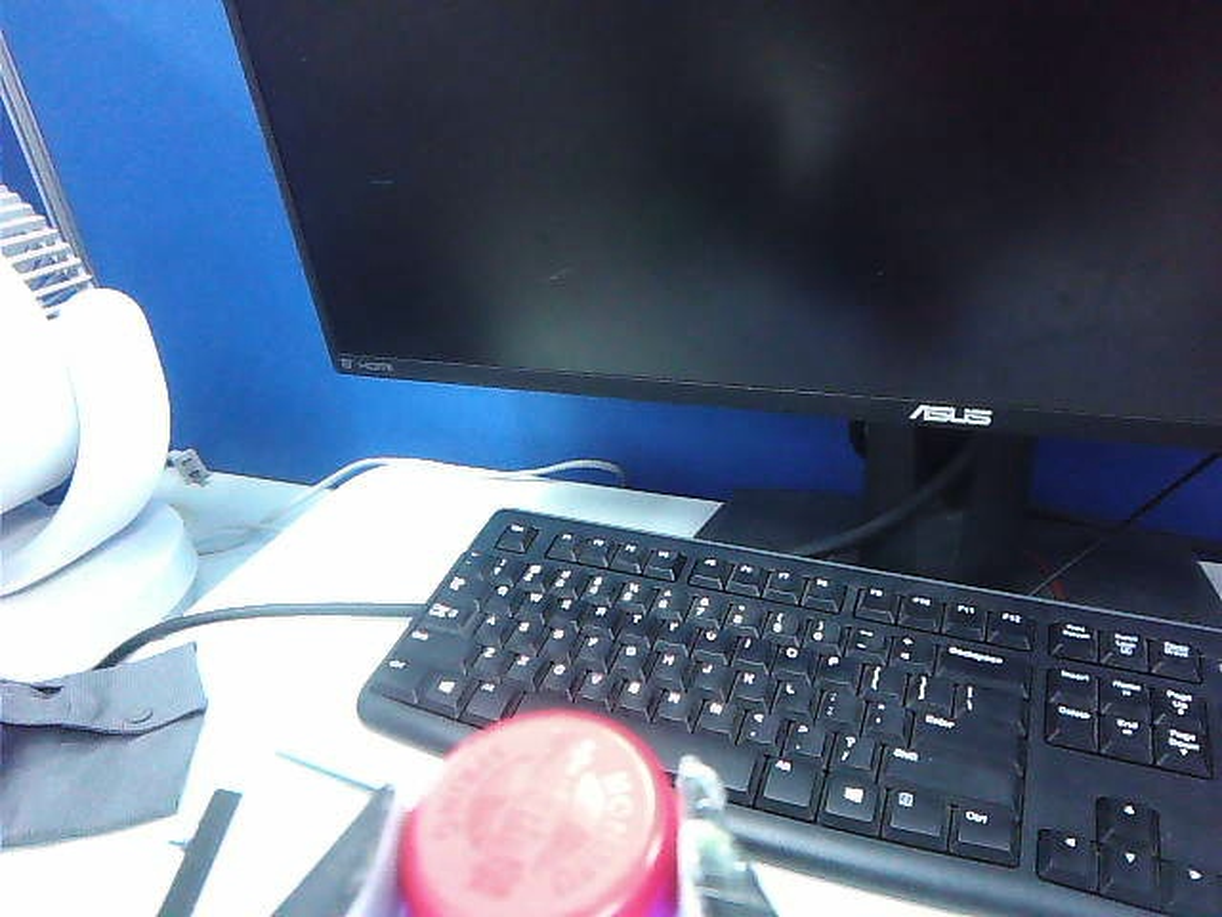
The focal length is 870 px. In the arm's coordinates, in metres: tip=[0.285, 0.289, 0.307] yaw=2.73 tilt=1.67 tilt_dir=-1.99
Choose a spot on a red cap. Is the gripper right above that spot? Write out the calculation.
Red cap: at (548, 820)
Spot straight below the gripper: (540, 793)
Error right in the image ≈ 0.001 m
Error up in the image ≈ -0.005 m
Image right, in the arm's axes = (cos(yaw), sin(yaw)) = (cos(2.73), sin(2.73)) = (-0.916, 0.400)
Image up, in the arm's axes = (-sin(yaw), cos(yaw)) = (-0.400, -0.916)
Move = error right · image right + error up · image up = 0.001 · (-0.916, 0.400) + (-0.005) · (-0.400, -0.916) = (0.001, 0.005) m
Target = tip + move = (0.285, 0.289) + (0.001, 0.005) = (0.286, 0.294) m
Length of the move = √(0.001² + 0.005²) = 0.005 m
Lined up (within 0.02 m)? 0.005 < 0.02, so yes
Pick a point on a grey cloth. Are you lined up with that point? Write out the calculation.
Grey cloth: at (96, 744)
Spot straight below the gripper: (540, 793)
Error right in the image ≈ -0.267 m
Error up in the image ≈ 0.232 m
Image right, in the arm's axes = (cos(yaw), sin(yaw)) = (cos(2.73), sin(2.73)) = (-0.916, 0.400)
Image up, in the arm's axes = (-sin(yaw), cos(yaw)) = (-0.400, -0.916)
Move = error right · image right + error up · image up = -0.267 · (-0.916, 0.400) + 0.232 · (-0.400, -0.916) = (0.152, -0.319) m
Target = tip + move = (0.285, 0.289) + (0.152, -0.319) = (0.437, -0.030) m
Length of the move = √(0.152² + (-0.319)²) = 0.353 m
Lined up (within 0.02 m)? 0.353 ≥ 0.02, so no
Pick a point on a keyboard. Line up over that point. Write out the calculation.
Keyboard: at (940, 744)
Spot straight below the gripper: (540, 793)
Error right in the image ≈ 0.109 m
Error up in the image ≈ 0.197 m
Image right, in the arm's axes = (cos(yaw), sin(yaw)) = (cos(2.73), sin(2.73)) = (-0.916, 0.400)
Image up, in the arm's axes = (-sin(yaw), cos(yaw)) = (-0.400, -0.916)
Move = error right · image right + error up · image up = 0.109 · (-0.916, 0.400) + 0.197 · (-0.400, -0.916) = (-0.179, -0.137) m
Target = tip + move = (0.285, 0.289) + (-0.179, -0.137) = (0.106, 0.152) m
Length of the move = √((-0.179)² + (-0.137)²) = 0.225 m
Lined up before moving (within 0.02 m)? 0.225 ≥ 0.02, so no
